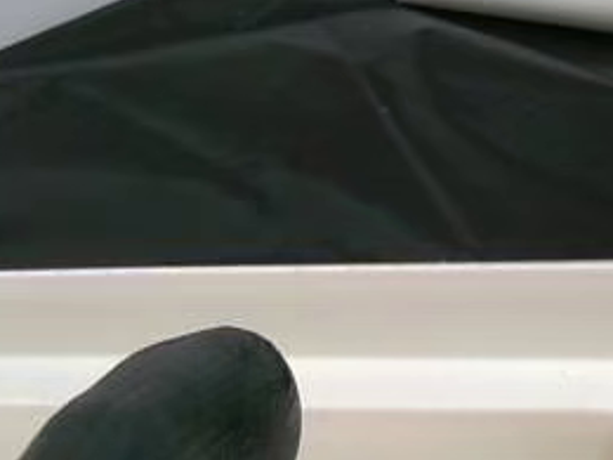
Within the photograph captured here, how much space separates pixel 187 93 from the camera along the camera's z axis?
1.567 feet

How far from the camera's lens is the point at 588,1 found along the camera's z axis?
0.424m

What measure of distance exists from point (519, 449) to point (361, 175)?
7.08 inches

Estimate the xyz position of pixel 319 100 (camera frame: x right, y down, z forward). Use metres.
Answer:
(0.007, -0.058, 0.441)

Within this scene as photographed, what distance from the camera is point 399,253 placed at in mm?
323

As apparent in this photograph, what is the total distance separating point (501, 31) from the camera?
0.467m

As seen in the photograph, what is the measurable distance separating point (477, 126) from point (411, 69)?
66 mm

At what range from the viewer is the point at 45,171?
436 mm

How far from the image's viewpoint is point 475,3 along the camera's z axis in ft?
1.580

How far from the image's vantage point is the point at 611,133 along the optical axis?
0.365m

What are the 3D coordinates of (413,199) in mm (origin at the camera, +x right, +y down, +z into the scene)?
(40, -11, 355)

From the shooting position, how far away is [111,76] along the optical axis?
50.5 cm

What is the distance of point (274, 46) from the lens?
0.504 metres

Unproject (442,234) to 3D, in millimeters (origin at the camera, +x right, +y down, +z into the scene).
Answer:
(47, 1, 331)

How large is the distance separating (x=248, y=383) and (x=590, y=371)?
0.560 feet
